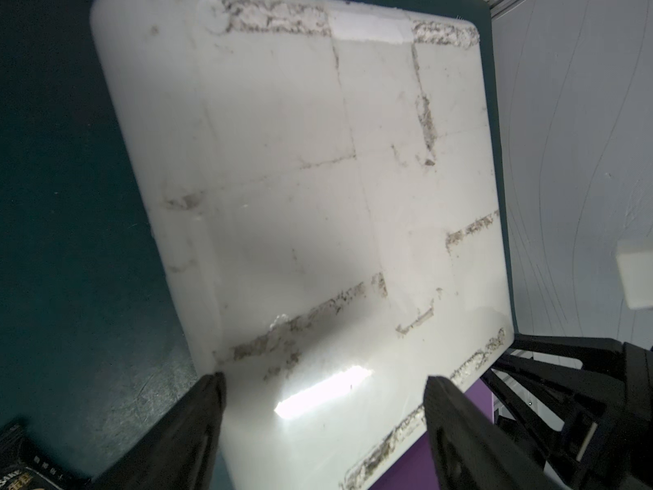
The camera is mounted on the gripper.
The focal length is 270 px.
### What's the depth of the spot at pixel <295, 99> in this frame?
Its depth is about 10.4 cm.

### Which is the far one, the spot at pixel <452, 36> or the spot at pixel <617, 52>?
The spot at pixel <617, 52> is the farther one.

### What's the 3D distance the spot at pixel <308, 402> to the spot at pixel <218, 162>?
Around 9.2 cm.

### The spot at pixel <193, 395> closer than the spot at pixel <308, 402>? Reply YES or NO.
YES

